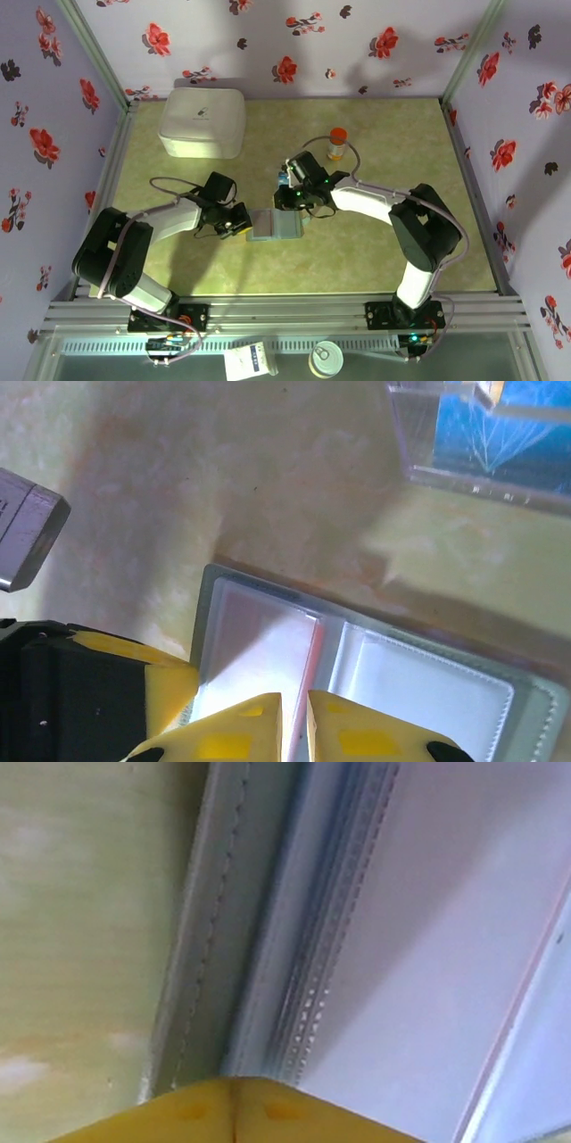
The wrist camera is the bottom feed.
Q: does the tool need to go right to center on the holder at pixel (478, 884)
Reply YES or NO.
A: YES
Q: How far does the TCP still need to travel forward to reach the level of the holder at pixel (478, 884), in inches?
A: about 0.8 inches
